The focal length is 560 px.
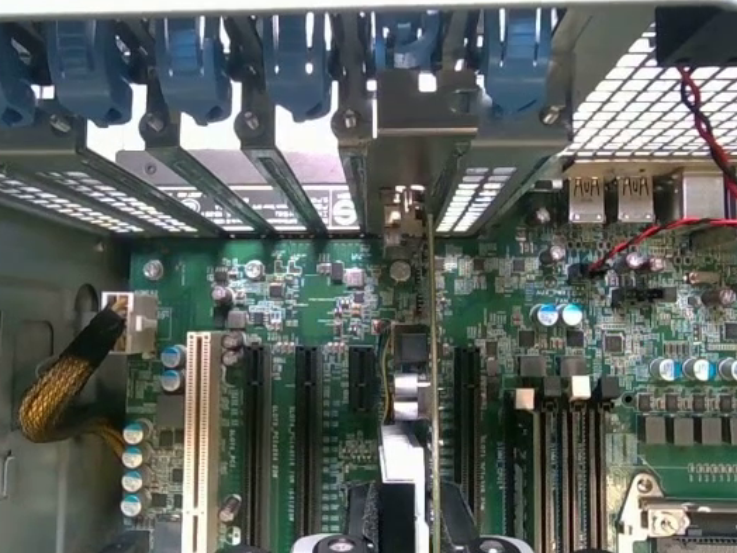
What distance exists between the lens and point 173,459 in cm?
21.6

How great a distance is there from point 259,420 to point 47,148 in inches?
5.23

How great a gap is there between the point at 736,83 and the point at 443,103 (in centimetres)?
7.5

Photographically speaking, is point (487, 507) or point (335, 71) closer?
point (335, 71)

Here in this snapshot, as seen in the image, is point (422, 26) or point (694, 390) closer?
point (422, 26)

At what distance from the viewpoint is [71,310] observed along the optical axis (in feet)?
0.647

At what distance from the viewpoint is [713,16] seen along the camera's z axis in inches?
3.16

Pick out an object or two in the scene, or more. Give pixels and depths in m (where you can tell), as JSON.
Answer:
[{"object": "motherboard", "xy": [588, 370], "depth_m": 0.215}, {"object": "yellow braided cable", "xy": [63, 387]}, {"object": "red-and-black twisted wire", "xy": [736, 194]}, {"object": "gpu", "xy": [407, 370]}]

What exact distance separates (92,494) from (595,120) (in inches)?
8.50

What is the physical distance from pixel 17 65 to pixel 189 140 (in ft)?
0.115

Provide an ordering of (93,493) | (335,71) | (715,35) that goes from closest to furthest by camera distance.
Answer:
(715,35)
(335,71)
(93,493)

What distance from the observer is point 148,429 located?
21.7 centimetres

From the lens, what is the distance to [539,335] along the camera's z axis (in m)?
0.217

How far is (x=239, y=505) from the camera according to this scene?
0.212 m

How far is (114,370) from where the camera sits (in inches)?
8.59

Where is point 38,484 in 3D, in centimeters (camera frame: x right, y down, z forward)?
(-10.8, 6.8, 17.6)

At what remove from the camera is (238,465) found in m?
0.216

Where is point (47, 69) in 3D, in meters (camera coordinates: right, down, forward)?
(-0.066, -0.042, 0.112)
